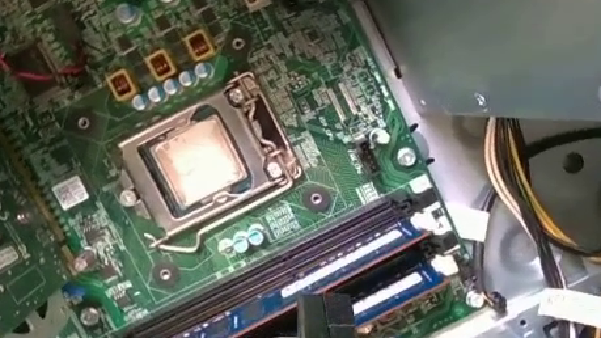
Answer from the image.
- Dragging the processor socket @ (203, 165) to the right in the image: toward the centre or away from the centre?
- toward the centre
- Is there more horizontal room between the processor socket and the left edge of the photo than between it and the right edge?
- no
